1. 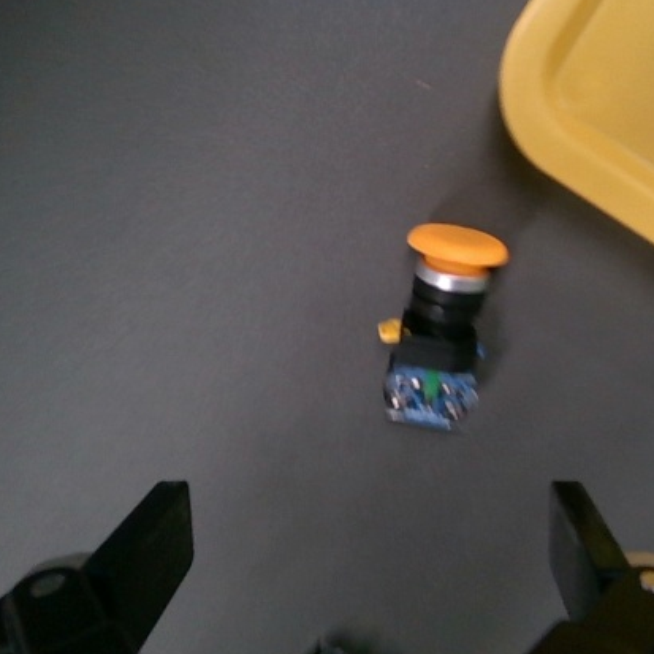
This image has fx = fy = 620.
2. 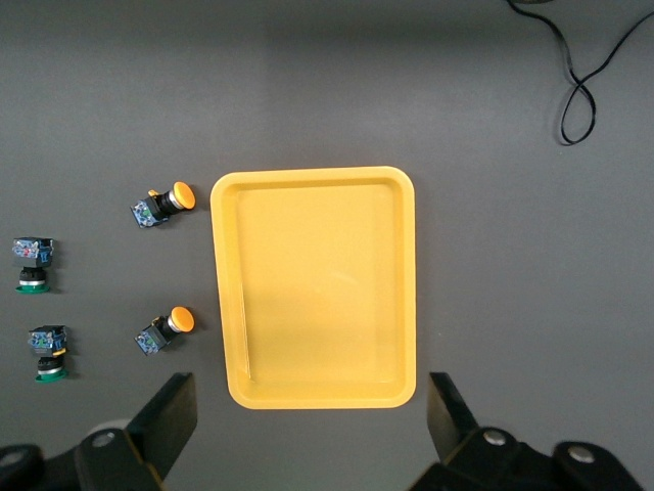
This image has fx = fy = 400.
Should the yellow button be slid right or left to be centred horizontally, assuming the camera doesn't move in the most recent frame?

right

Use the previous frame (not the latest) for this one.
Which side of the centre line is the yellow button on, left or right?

right

